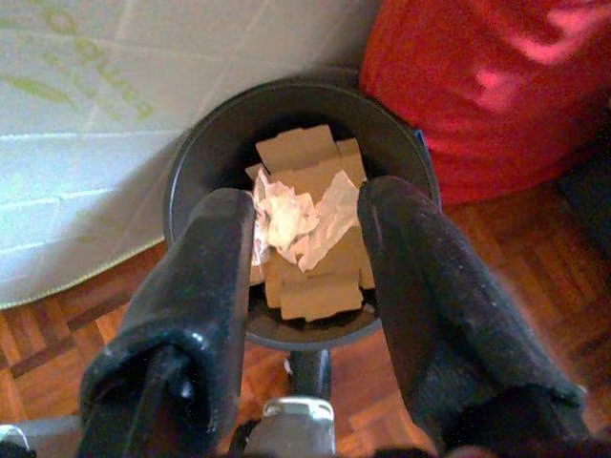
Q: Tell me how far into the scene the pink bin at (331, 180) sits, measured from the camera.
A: The camera can't see the pink bin from here.
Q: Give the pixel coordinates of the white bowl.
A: I can't tell, because I don't see any white bowl.
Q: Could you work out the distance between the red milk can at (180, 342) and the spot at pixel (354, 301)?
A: I can't answer that: there isn't a red milk can in the photo.
